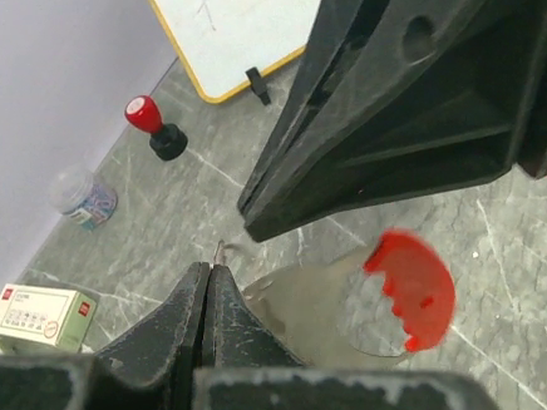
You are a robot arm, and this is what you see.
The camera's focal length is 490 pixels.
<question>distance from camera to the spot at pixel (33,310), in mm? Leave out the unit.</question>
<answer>472</answer>
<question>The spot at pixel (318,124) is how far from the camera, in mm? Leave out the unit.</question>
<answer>130</answer>
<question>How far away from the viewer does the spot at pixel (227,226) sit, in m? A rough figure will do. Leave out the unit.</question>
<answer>0.48</answer>
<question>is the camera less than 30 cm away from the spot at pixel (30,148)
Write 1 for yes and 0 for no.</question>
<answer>0</answer>
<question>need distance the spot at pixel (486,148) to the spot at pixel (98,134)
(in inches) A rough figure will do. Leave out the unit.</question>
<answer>23</answer>
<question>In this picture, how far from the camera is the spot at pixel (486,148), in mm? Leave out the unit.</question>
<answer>149</answer>
